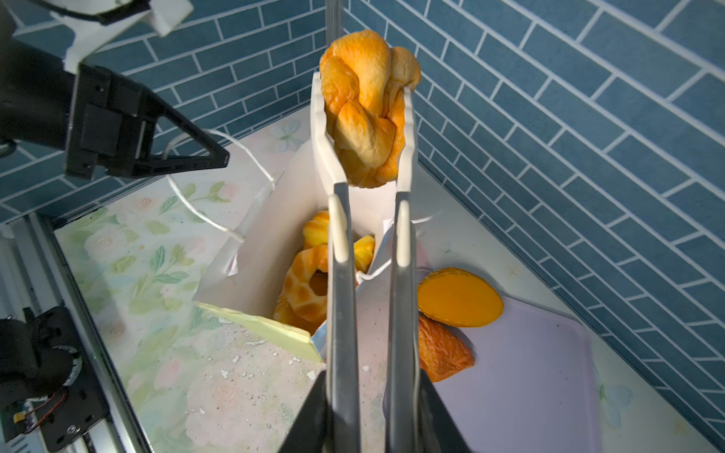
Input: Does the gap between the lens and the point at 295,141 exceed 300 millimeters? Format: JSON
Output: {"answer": true}
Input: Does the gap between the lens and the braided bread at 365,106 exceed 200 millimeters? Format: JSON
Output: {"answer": false}
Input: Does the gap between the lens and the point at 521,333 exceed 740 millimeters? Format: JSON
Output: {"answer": false}
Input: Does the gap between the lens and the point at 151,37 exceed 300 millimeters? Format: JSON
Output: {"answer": true}
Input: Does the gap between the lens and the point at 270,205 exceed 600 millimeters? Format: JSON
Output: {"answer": false}
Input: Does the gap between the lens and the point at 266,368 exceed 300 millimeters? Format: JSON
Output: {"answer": true}
